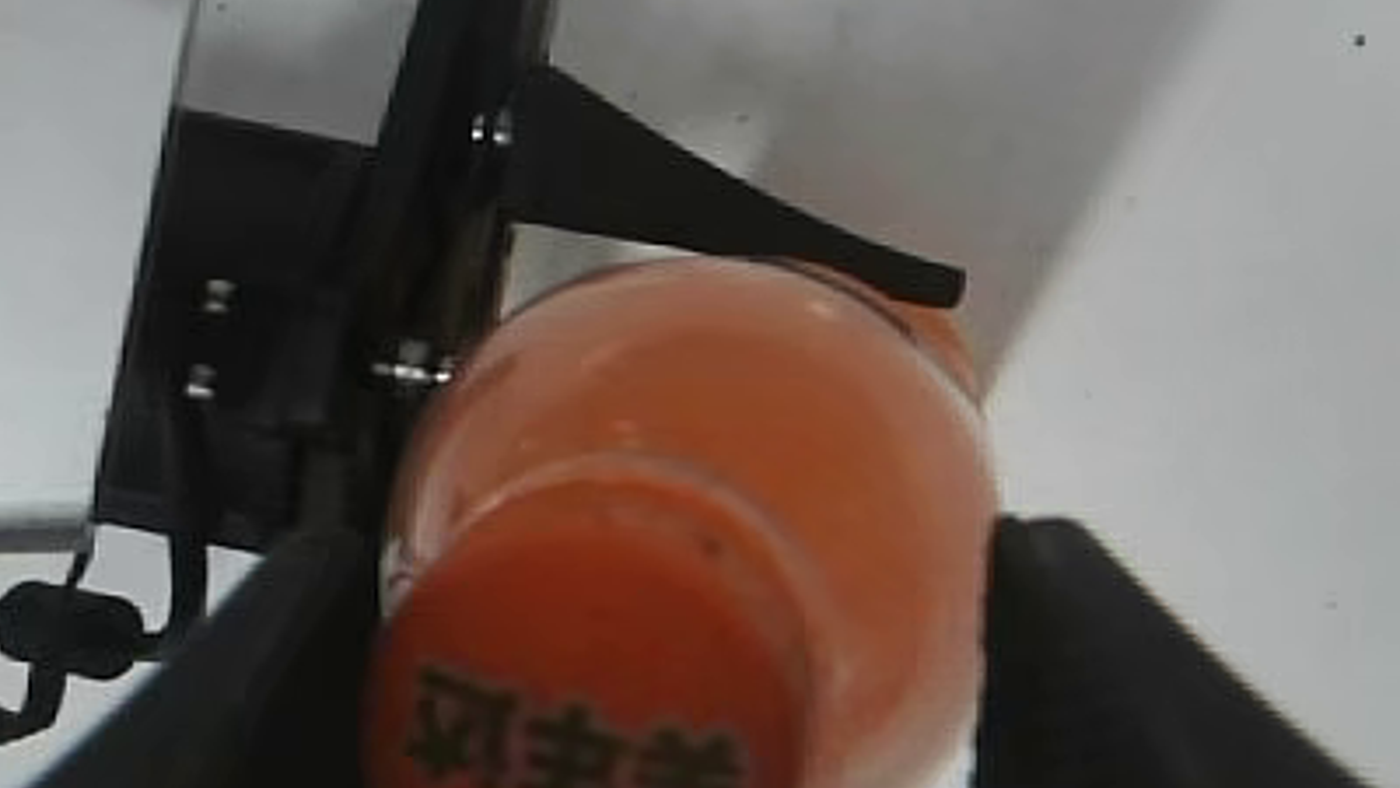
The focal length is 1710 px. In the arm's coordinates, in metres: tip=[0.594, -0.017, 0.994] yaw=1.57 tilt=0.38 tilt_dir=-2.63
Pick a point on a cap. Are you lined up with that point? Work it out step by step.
Cap: pixel (596, 730)
Where the gripper would land: (685, 660)
Offset right in the image ≈ -0.002 m
Offset up in the image ≈ 0.001 m
Image right, in the arm's axes = (cos(yaw), sin(yaw)) = (cos(1.57), sin(1.57)) = (0.001, 1.000)
Image up, in the arm's axes = (-sin(yaw), cos(yaw)) = (-1.000, 0.001)
Move = offset right · image right + offset up · image up = -0.002 · (0.001, 1.000) + 0.001 · (-1.000, 0.001) = (-0.001, -0.002) m
Target = tip + move = (0.594, -0.017) + (-0.001, -0.002) = (0.593, -0.019) m
Length of the move = √((-0.001)² + (-0.002)²) = 0.002 m
Lined up (within 0.02 m)? 0.002 < 0.02, so yes
